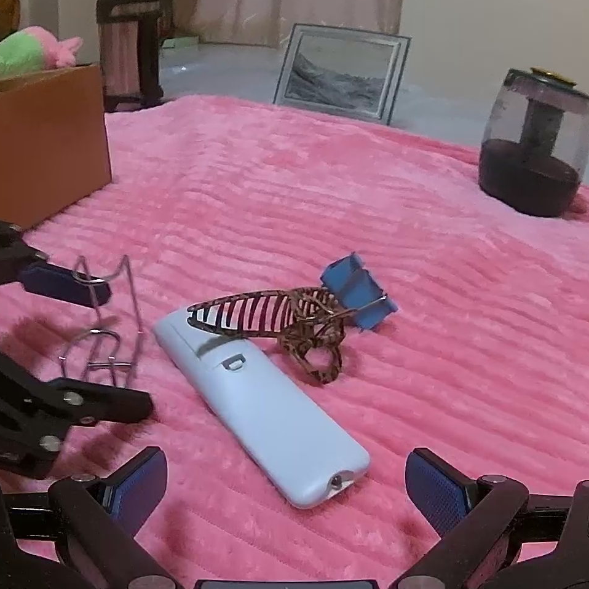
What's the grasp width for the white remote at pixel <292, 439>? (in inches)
Probably around 1.4 inches.
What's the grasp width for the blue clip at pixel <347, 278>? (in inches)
Probably around 0.9 inches.
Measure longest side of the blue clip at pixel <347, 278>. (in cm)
close to 4.1 centimeters
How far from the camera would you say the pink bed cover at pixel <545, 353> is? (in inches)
I'd say 10.0 inches.
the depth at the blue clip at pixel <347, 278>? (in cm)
24.5 centimeters or so.
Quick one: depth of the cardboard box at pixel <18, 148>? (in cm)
Around 31.5 centimeters.
